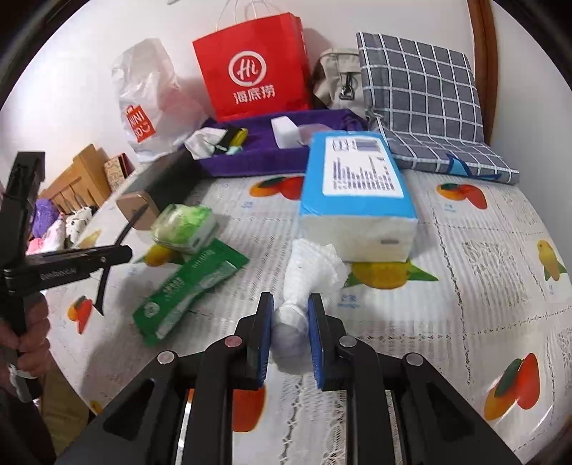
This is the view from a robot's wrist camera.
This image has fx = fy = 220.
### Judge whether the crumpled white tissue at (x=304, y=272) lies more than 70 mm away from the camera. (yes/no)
Yes

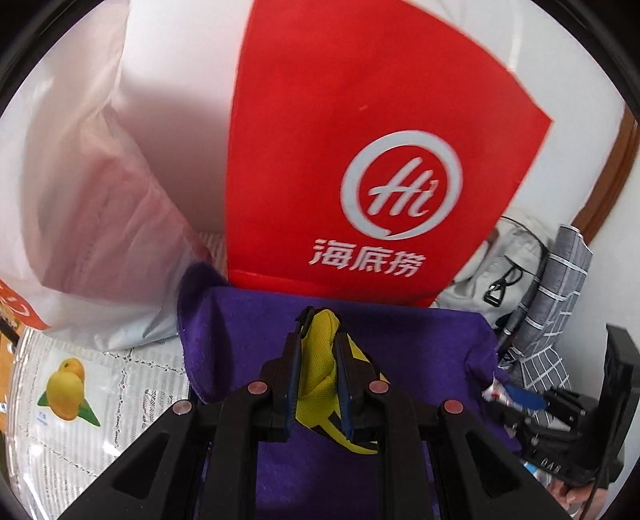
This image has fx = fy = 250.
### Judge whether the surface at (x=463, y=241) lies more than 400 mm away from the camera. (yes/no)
No

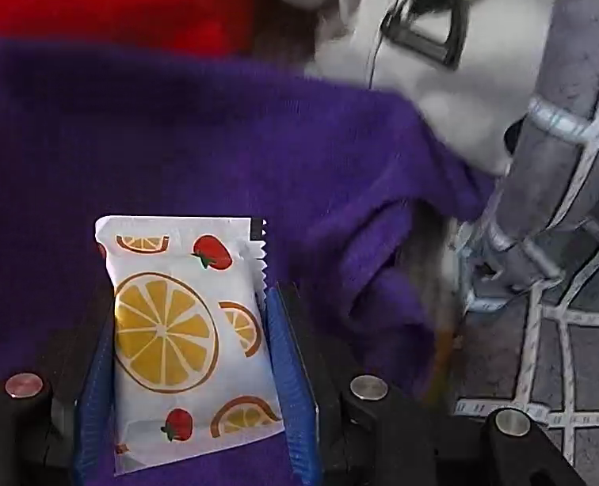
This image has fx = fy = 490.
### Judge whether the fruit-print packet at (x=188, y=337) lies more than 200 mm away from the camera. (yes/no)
No

